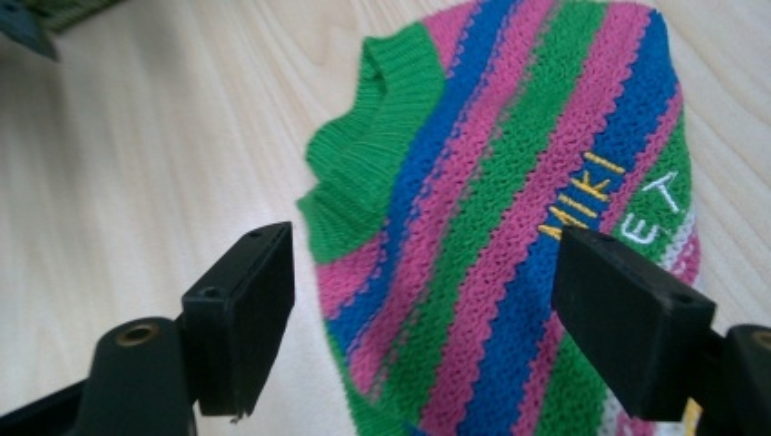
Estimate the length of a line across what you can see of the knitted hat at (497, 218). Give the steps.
Actual span ≈ 12.5 cm
Edge pixels: (306, 218), (693, 218)
Apparent span = 693 − 306 = 387 px
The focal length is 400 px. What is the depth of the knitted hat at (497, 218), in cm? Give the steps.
Depth = focal length × actual span ÷ apparent span = 400 × 12.5 ÷ 387 = 12.9 cm
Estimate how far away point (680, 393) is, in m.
0.066
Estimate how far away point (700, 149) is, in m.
0.140
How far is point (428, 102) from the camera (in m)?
0.143
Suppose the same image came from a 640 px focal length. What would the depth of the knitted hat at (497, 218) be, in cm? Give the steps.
Depth = focal length × actual span ÷ apparent span = 640 × 12.5 ÷ 387 = 20.7 cm
